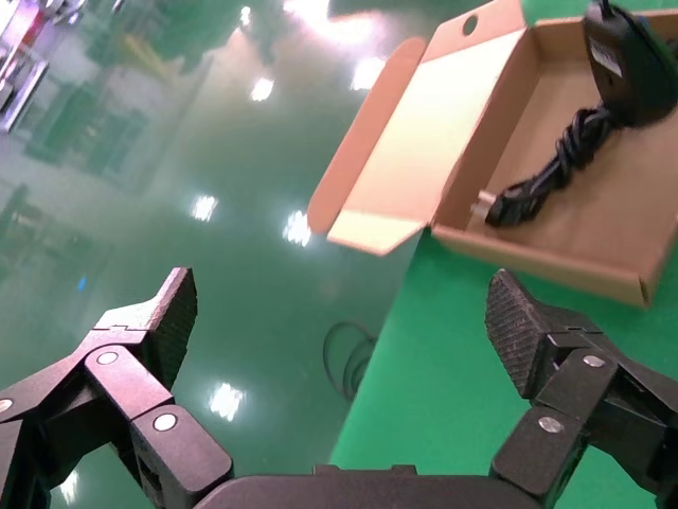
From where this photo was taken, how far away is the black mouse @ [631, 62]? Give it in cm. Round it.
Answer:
Seen from the camera, the black mouse @ [631, 62] lies at a depth of 32 cm.
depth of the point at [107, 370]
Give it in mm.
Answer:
The point at [107, 370] is at a depth of 103 mm.
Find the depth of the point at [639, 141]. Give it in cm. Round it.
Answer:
From the viewpoint of this photo, the point at [639, 141] is 41 cm away.
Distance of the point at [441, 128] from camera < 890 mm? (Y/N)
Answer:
Y
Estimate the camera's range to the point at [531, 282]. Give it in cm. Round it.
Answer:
The distance from the camera to the point at [531, 282] is 42 cm.
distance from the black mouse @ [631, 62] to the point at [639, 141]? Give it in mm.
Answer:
The segment joining the black mouse @ [631, 62] and the point at [639, 141] has a length of 118 mm.
